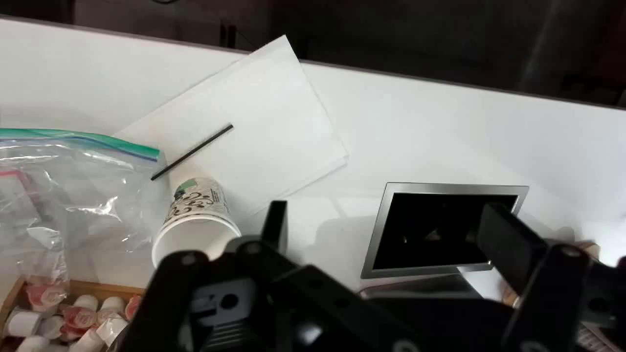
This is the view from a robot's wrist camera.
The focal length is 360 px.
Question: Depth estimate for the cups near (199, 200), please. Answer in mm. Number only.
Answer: 399

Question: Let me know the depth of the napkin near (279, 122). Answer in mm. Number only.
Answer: 452

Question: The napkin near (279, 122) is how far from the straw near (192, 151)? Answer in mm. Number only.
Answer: 112

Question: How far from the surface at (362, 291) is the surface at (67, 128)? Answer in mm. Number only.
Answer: 505

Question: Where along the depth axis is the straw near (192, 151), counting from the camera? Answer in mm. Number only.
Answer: 438

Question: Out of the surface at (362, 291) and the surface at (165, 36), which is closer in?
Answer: surface at (362, 291)

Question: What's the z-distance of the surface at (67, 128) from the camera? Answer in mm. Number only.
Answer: 392

